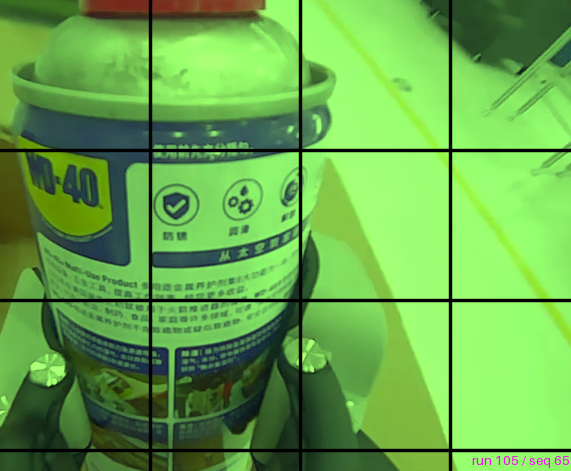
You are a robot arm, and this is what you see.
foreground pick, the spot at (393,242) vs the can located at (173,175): can located at (173,175)
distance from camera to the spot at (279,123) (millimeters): 68
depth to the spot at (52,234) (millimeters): 68
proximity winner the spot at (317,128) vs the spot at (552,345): spot at (317,128)
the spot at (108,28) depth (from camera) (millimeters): 63
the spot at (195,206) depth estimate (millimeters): 64
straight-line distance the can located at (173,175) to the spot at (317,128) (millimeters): 28
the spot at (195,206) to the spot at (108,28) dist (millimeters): 33
